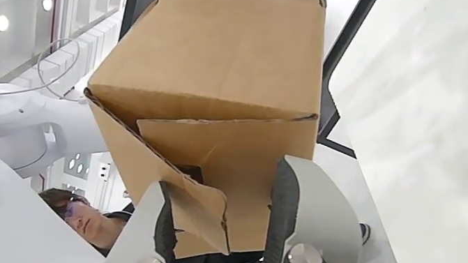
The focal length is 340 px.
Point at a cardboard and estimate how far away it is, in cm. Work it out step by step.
Position in the image: (212, 85)
Opposite edges: (97, 122), (320, 100)
Span in the image = sqrt((320 - 97)^2 + (122 - 100)^2) = 224 px
Physical span: about 8.0 cm
Depth = focal length * physical span / span in the image = 340 * 8.0 / 224 = 12.1 cm
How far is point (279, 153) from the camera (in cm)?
12.2
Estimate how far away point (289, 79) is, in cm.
12.0
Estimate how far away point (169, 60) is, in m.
0.127
